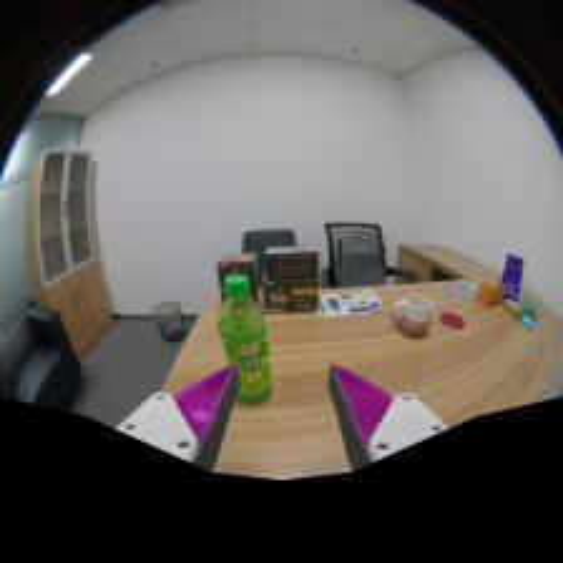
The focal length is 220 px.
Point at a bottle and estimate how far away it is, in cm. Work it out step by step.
Location: (242, 320)
Opposite edges: (225, 341), (265, 337)
Apparent span = sqrt((265 - 225)^2 + (341 - 337)^2) = 40 px
True span ≈ 5.3 cm
Distance from the camera = focal length * true span / apparent span = 220 * 5.3 / 40 = 29.1 cm
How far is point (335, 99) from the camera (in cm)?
135.5
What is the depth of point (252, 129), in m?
1.466
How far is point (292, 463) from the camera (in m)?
0.215
